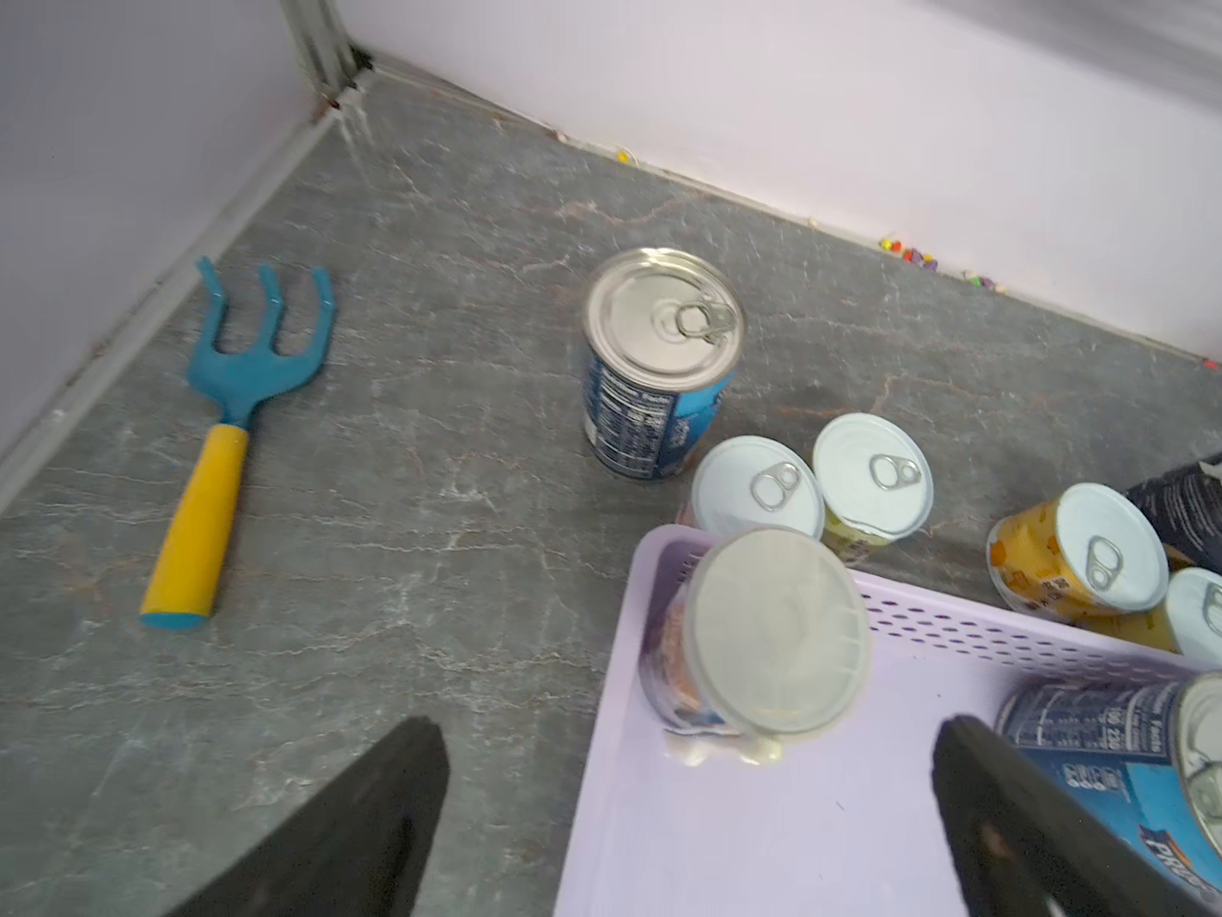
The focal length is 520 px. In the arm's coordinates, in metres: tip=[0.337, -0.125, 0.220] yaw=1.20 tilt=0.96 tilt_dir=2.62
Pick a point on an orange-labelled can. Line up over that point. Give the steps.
Orange-labelled can: at (767, 636)
Where the gripper would land: (615, 739)
Offset right in the image: about 0.042 m
Offset up in the image: about 0.029 m
Image right, in the arm's axes = (cos(yaw), sin(yaw)) = (cos(1.20), sin(1.20)) = (0.362, 0.932)
Image up, in the arm's axes = (-sin(yaw), cos(yaw)) = (-0.932, 0.362)
Move = offset right * image right + offset up * image up = 0.042 * (0.362, 0.932) + 0.029 * (-0.932, 0.362) = (-0.012, 0.050) m
Goal = tip + move = (0.337, -0.125) + (-0.012, 0.050) = (0.325, -0.075) m
Length of the move = sqrt((-0.012)^2 + 0.050^2) = 0.051 m
Lined up already (within 0.02 m)? 0.051 >= 0.02, so no
